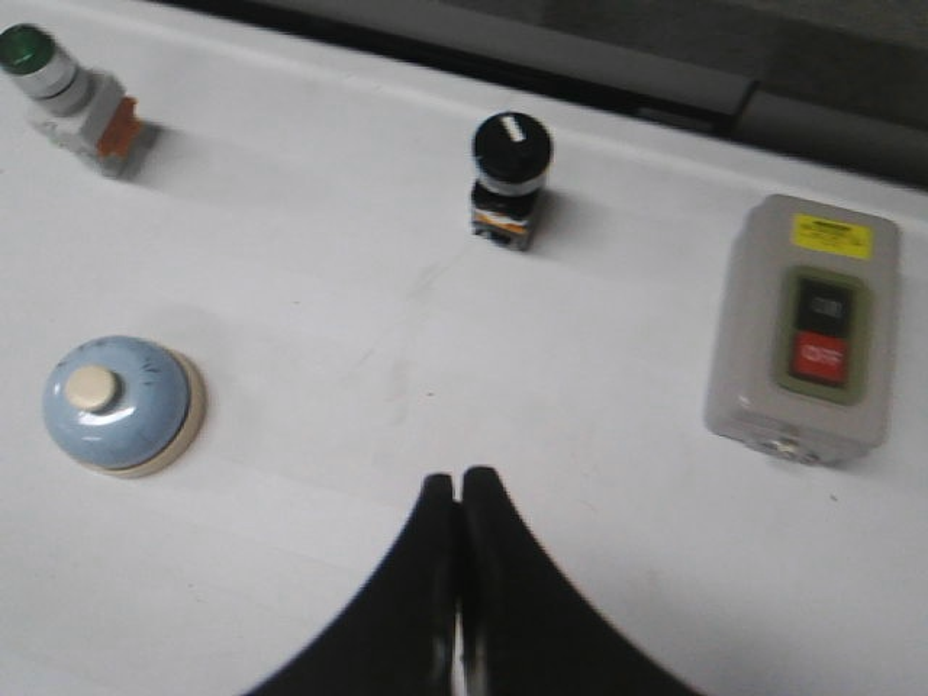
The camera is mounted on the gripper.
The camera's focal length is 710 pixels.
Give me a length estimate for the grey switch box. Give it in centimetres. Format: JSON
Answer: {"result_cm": 10.9}
